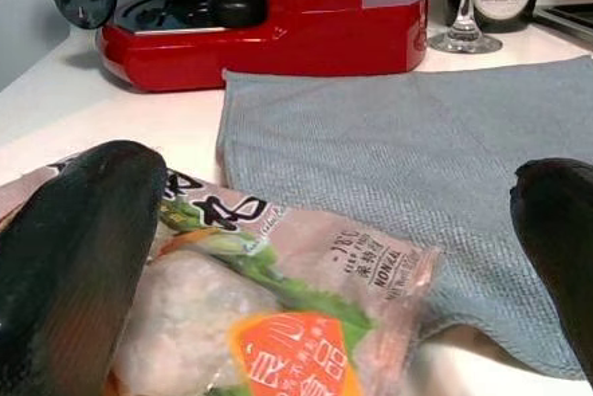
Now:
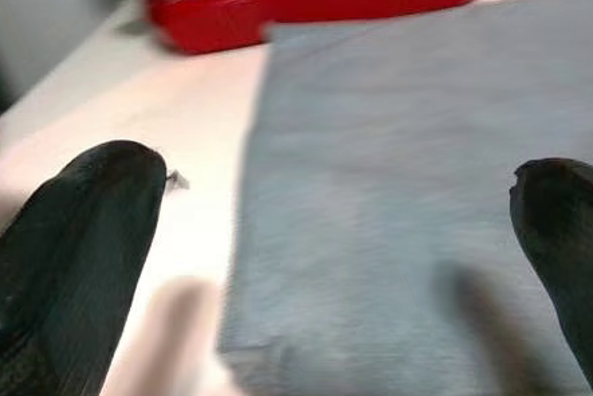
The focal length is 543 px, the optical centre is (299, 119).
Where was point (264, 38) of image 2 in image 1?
[222, 83]
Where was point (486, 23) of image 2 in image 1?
[426, 90]
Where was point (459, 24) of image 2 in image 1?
[401, 89]
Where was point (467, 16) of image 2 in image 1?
[409, 83]
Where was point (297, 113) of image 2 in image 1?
[259, 154]
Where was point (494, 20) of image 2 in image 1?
[432, 88]
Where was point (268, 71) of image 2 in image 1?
[231, 114]
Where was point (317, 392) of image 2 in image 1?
out of view
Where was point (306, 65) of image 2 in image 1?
[263, 111]
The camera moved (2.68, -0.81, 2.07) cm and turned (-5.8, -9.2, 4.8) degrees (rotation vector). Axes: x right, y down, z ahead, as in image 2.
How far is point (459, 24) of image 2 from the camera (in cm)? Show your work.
Same point in image 1: (401, 89)
Lens distortion: small
Without the rotation = (401, 89) rotated by (5.8, 9.2, -4.8) degrees = (491, 18)
Parallax in x = 491 - 459 = 32 px
Pixels from centre = 491 - 299 = 192 px
Depth = (focal length · move right - pixels from centre · move ahead) / parallax = (543 · 2.68 - 192 · 2.07) / 32 = (1455.24 - 397.44) / 32 = 1057.8 / 32 = 33.1 cm
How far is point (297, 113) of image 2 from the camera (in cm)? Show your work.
Same point in image 1: (259, 154)
Lens distortion: small
Without the rotation = (259, 154) rotated by (5.8, 9.2, -4.8) degrees = (347, 98)
Parallax in x = 347 - 297 = 50 px
Pixels from centre = 347 - 299 = 48 px
Depth = (focal length · move right - pixels from centre · move ahead) / parallax = (543 · 2.68 - 48 · 2.07) / 50 = (1455.24 - 99.36) / 50 = 1355.88 / 50 = 27.1 cm
